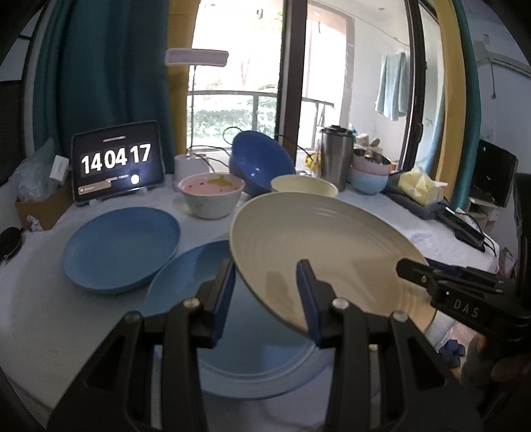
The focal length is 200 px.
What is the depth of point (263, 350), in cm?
15.3
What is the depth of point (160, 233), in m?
0.288
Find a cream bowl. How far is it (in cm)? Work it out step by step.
Position in the image: (292, 182)
Edge pixels: (271, 181), (337, 188)
Span in the image = √((337 - 271)² + (188 - 181)²) = 66 px
True span ≈ 12.1 cm
Depth = focal length × true span / span in the image = 200 × 12.1 / 66 = 36.7 cm
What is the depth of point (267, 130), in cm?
211.8
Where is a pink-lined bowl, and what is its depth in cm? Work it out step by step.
Position in the image: (212, 195)
Edge pixels: (184, 196), (240, 196)
Span in the image = 240 - 184 = 56 px
True span ≈ 9.2 cm
Depth = focal length × true span / span in the image = 200 × 9.2 / 56 = 32.9 cm
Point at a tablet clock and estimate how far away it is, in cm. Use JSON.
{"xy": [118, 159], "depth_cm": 38.7}
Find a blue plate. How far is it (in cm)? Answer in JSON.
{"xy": [115, 254], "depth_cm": 23.5}
